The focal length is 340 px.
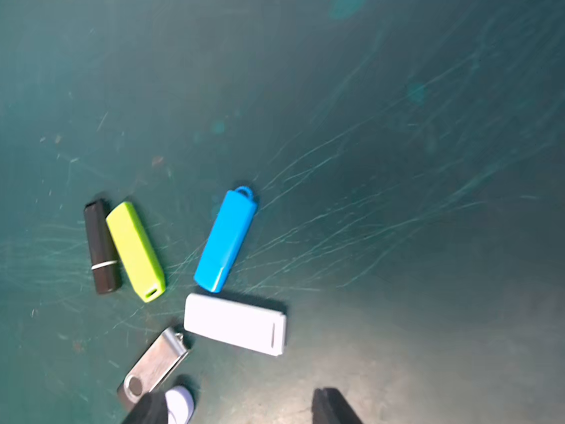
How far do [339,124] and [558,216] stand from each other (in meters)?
0.091

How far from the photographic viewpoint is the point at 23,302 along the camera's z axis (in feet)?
0.762

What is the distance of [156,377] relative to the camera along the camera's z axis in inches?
7.14

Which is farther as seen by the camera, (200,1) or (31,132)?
(31,132)

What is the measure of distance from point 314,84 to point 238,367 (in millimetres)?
144

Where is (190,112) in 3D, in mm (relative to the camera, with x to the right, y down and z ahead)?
(-56, -56, 199)

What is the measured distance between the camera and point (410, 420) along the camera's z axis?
0.154 m

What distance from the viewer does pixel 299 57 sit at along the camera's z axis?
0.596 ft

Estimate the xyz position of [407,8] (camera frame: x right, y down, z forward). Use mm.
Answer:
(55, -86, 168)

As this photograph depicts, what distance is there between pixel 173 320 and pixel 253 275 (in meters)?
0.059

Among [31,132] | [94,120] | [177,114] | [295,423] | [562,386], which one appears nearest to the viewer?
[562,386]

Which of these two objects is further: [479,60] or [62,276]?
[62,276]

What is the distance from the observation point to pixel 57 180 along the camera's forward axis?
229 mm

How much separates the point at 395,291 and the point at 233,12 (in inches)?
6.47

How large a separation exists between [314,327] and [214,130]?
114 mm

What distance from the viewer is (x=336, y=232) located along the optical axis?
6.66 inches

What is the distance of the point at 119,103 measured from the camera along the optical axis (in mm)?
216

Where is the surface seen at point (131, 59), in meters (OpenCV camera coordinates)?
(-0.101, -0.095, 0.215)

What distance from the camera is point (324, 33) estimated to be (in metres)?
0.179

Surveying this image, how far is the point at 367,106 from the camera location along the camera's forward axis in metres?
0.170

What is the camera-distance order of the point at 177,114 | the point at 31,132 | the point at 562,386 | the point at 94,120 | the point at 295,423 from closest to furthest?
1. the point at 562,386
2. the point at 295,423
3. the point at 177,114
4. the point at 94,120
5. the point at 31,132

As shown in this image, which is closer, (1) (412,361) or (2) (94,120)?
(1) (412,361)

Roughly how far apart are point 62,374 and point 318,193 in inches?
8.48
